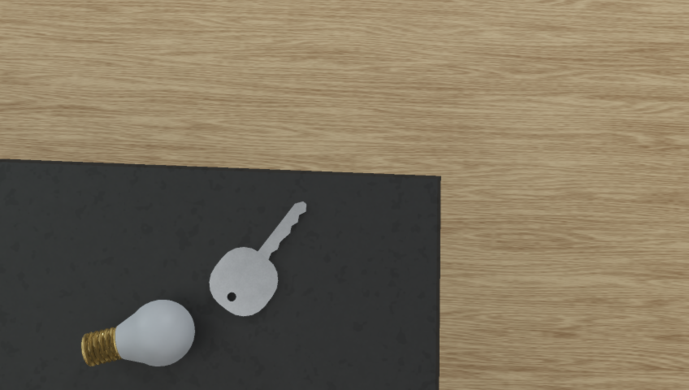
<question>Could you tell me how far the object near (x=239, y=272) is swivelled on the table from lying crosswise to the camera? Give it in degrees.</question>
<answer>53°.</answer>
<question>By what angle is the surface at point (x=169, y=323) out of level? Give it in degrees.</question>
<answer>33°.</answer>
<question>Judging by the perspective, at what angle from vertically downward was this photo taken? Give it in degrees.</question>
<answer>10°.</answer>
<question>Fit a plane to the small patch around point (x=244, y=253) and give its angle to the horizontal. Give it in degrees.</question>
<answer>0°.</answer>
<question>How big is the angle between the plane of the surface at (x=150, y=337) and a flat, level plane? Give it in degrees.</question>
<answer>6°.</answer>
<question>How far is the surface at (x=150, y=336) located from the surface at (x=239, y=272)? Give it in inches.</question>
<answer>2 inches.</answer>
